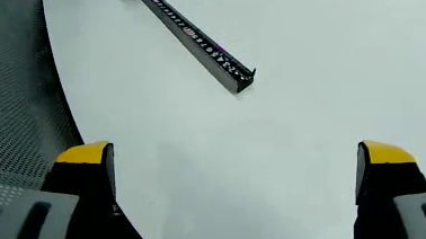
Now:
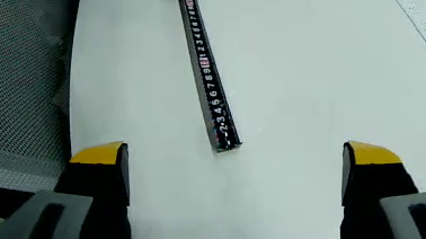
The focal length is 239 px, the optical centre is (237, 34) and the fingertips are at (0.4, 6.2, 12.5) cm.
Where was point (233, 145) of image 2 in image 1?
[248, 82]
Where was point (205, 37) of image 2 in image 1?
[180, 16]
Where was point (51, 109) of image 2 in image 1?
[51, 123]
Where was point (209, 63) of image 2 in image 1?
[193, 31]
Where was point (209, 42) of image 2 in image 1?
[185, 17]
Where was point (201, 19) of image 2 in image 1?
[170, 6]
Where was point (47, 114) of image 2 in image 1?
[49, 128]
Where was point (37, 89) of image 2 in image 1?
[32, 107]
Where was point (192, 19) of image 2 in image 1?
[162, 8]
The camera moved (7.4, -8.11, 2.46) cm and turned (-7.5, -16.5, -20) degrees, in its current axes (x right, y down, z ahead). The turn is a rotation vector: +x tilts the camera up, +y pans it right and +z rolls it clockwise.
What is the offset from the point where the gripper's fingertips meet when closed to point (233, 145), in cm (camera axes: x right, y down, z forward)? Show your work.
In image 1: (248, 82)
Lens distortion: too large to triangulate
Depth ≈ 21.9 cm
Right of the camera ≈ -0.4 cm
Down from the camera ≈ 11.1 cm
Offset = (right, down, depth) - fingertips = (-0.4, 11.1, 21.9) - (0.4, 6.2, 12.5) = (-0.8, 4.9, 9.4) cm
If I closed now, would that point be between the fingertips? no
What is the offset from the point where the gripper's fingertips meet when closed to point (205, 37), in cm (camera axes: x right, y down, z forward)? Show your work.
In image 1: (180, 16)
Lens distortion: small
Without the rotation = (180, 16) rotated by (7.5, 16.5, 20) degrees = (263, -21)
Parallax in x = 263 - 205 = 58 px
Pixels from centre = 263 - 237 = 26 px
Depth = (focal length * move right - pixels from centre * move ahead) / parallax = (239 * 7.4 - 26 * 2.46) / 58 = (1768.6 - 63.96) / 58 = 1704.64 / 58 = 29.4 cm
Right of the camera = (x - centre x) * depth / focal length = (205 - 237) * 29.4 / 239 = -3.9 cm
Down from the camera = (y - centre y) * depth / focal length = (37 - 34) * 29.4 / 239 = 0.4 cm
Offset = (right, down, depth) - fingertips = (-3.9, 0.4, 29.4) - (0.4, 6.2, 12.5) = (-4.3, -5.8, 16.9) cm
If I closed now, would that point be between the fingertips? no
